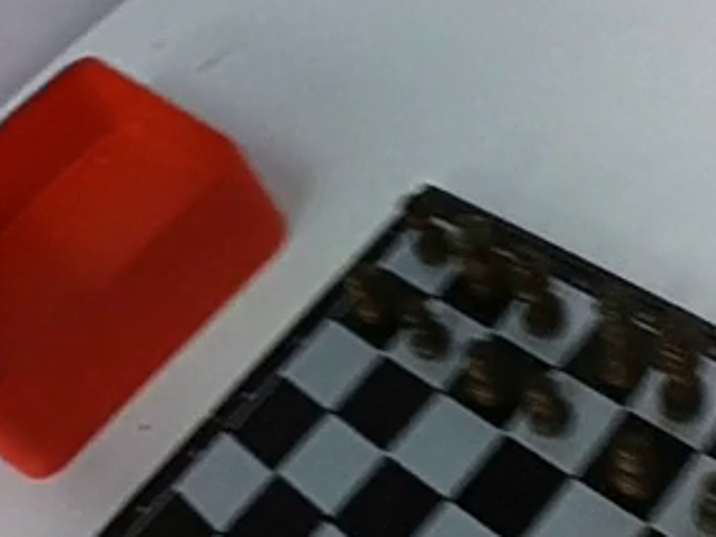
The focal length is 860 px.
Query: Depth reading at the spot at pixel (380, 227)?
Result: 15.2in
Query: Give an estimate of the distance between the spot at pixel (360, 277) and the spot at pixel (227, 417).
Result: 3.2in
Query: What's the range from the camera to the spot at pixel (337, 26)?
Result: 20.6in
Query: For the spot at pixel (204, 437) and the spot at pixel (712, 357), whose distance to the camera is larger?
Result: The spot at pixel (204, 437)
Query: How far apart are the spot at pixel (204, 437) and the spot at pixel (712, 357) in real space, point to point?
Result: 8.0in
Query: checking depth order, the spot at pixel (398, 176) or the spot at pixel (227, 417) nearer the camera?
Result: The spot at pixel (227, 417)
